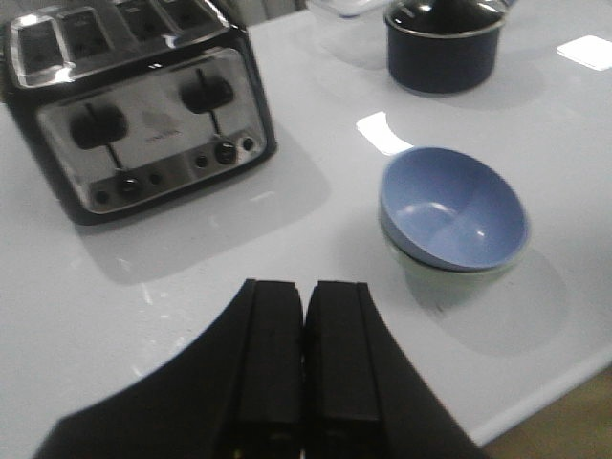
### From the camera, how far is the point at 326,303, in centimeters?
10.4 cm

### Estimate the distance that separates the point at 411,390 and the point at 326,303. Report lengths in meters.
0.031 m

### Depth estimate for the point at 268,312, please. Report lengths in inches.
3.9 in

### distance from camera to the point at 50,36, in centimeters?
53.0 cm

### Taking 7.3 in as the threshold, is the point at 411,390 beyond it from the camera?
no

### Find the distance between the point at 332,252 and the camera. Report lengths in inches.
19.1 in

